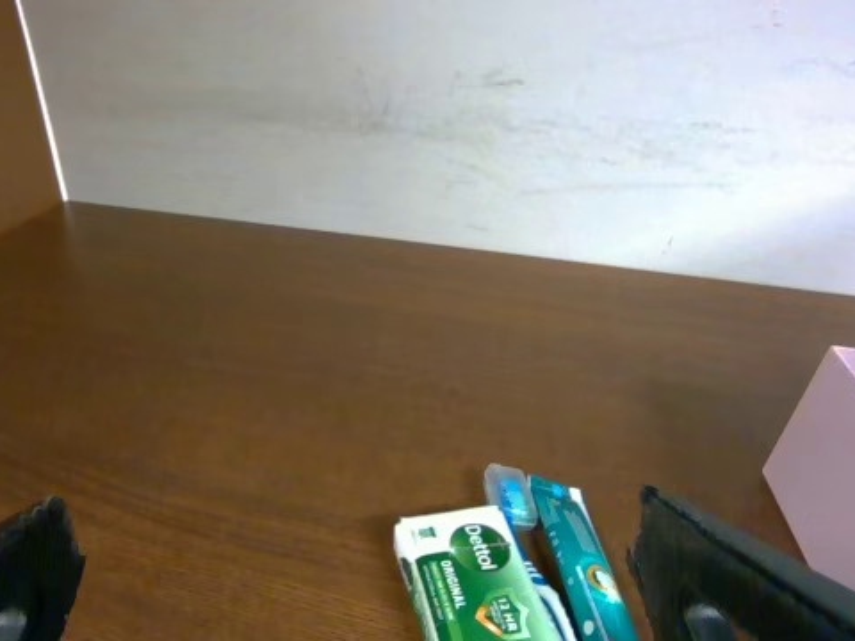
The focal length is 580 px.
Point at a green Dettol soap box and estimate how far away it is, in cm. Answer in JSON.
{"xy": [476, 602], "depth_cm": 24.0}
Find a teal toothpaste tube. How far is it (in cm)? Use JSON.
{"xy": [599, 611], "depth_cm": 24.9}
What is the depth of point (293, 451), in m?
0.361
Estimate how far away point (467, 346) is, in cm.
46.5
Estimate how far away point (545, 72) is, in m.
0.530
